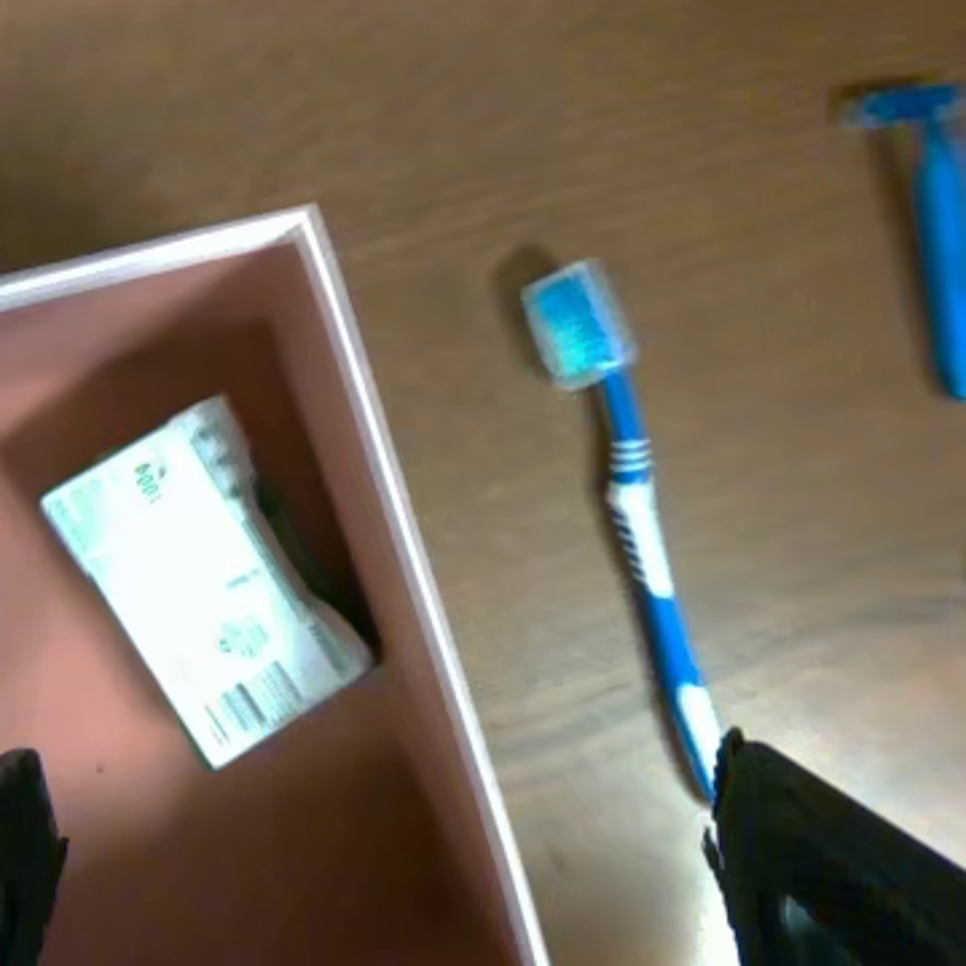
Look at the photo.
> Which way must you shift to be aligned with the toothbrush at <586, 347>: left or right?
Right.
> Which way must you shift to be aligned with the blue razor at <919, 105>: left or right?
Right.
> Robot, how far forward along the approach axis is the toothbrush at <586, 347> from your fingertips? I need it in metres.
The toothbrush at <586, 347>: 0.196 m.
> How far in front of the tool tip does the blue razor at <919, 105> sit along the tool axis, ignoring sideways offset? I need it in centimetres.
Around 26.8 cm forward.
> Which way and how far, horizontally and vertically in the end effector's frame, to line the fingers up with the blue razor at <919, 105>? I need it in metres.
The gripper should go 0.188 m right and 0.058 m up.
